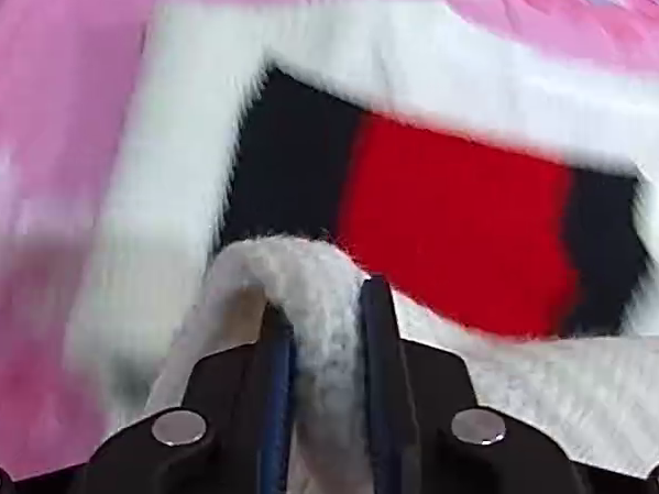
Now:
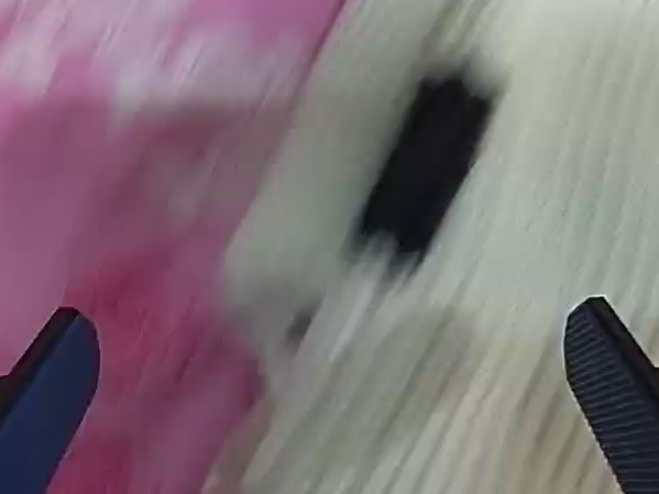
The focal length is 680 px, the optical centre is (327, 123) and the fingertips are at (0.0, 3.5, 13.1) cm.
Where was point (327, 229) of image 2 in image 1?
[136, 315]
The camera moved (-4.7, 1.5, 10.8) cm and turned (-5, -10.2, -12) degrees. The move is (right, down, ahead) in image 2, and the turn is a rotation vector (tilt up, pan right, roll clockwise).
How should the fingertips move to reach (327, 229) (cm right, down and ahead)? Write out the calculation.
Match in image 1: (136, 315)
Lens distortion: too large to triangulate
Depth: about 18.2 cm
Right of the camera = (x - centre x) * depth / focal length = (327 - 327) * 18.2 / 680 = 0.0 cm
Down from the camera = (y - centre y) * depth / focal length = (229 - 123) * 18.2 / 680 = 2.8 cm
Offset = (right, down, depth) - fingertips = (0.0, 2.8, 18.2) - (0.0, 3.5, 13.1) = (0.0, -0.7, 5.1) cm
If I closed now, would that point be between the fingertips? no
